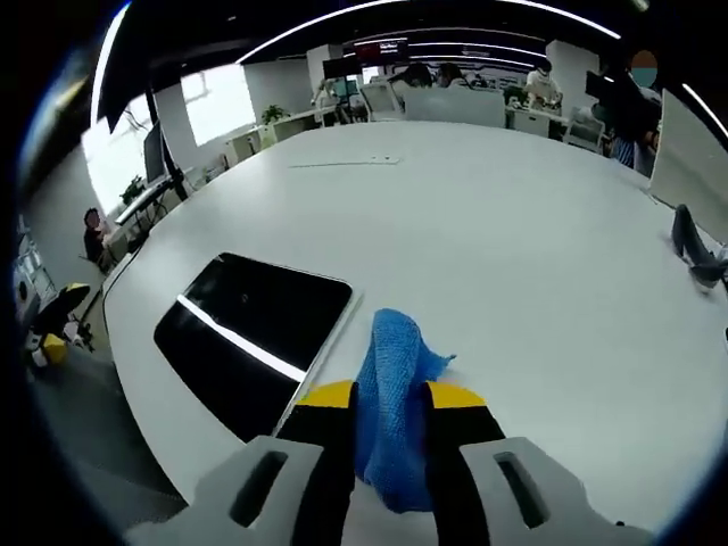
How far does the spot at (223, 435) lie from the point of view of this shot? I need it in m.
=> 0.122 m
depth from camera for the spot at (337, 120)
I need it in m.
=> 3.501 m
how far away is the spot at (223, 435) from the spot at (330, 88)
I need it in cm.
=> 468.5 cm
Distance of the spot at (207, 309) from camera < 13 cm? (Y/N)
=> N
